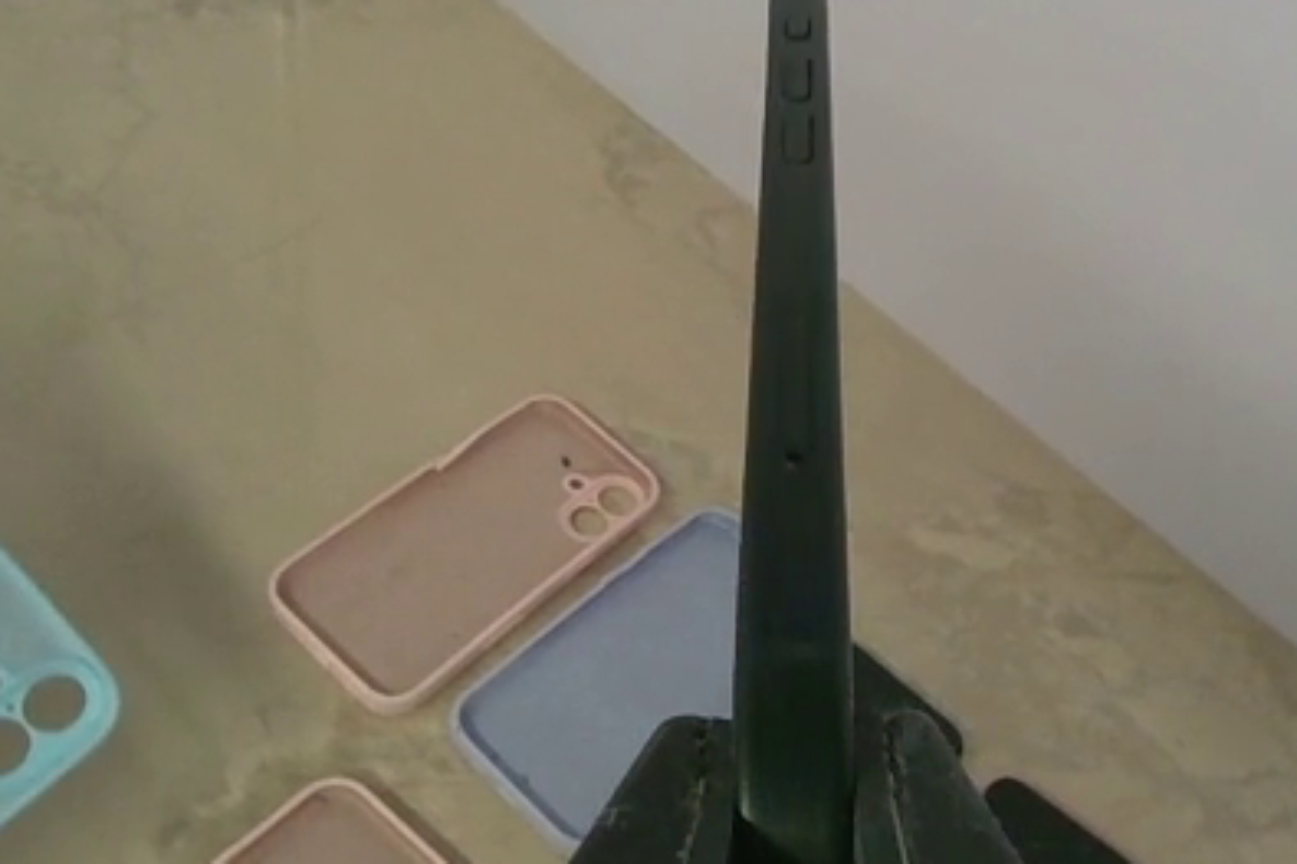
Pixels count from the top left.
the pink case @ (441,563) measured length = 0.16 meters.
depth at the pink case @ (441,563) = 0.50 meters.
